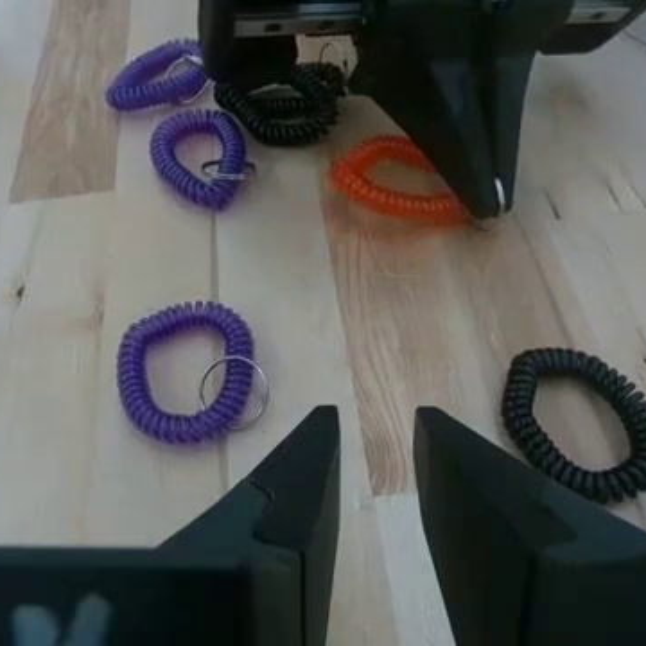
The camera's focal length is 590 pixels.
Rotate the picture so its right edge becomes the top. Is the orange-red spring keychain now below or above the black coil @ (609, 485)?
Below

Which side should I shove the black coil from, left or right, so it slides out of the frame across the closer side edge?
Left

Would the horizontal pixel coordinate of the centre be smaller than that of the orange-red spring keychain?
Yes

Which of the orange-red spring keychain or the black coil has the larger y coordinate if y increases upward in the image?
The orange-red spring keychain

